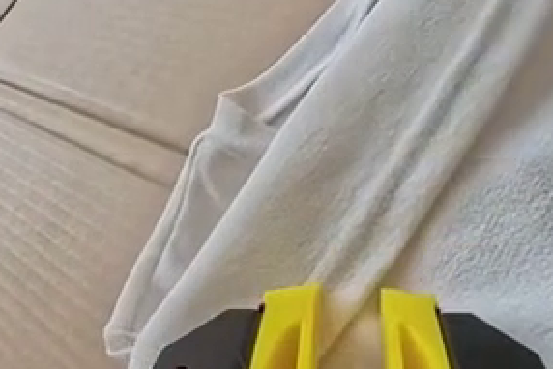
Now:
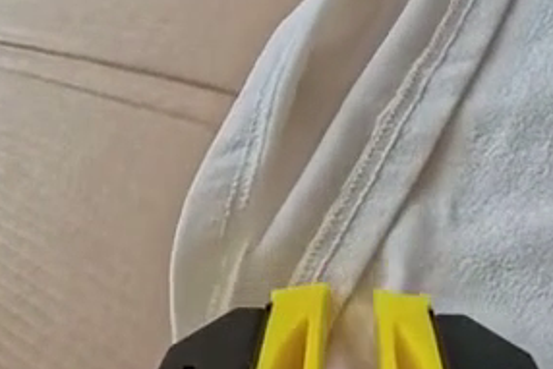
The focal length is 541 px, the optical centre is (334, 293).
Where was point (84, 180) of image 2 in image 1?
[45, 225]
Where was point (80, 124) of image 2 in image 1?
[50, 170]
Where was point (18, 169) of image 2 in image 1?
out of view
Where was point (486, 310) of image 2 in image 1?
out of view
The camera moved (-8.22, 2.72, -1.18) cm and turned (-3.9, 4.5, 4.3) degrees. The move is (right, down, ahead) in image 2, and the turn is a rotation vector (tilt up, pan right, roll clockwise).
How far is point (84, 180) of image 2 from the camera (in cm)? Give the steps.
Same point in image 1: (45, 225)
Lens distortion: too large to triangulate
Estimated depth ≈ 42.3 cm
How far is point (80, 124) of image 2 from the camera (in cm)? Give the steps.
Same point in image 1: (50, 170)
Lens distortion: too large to triangulate
Estimated depth ≈ 44.0 cm
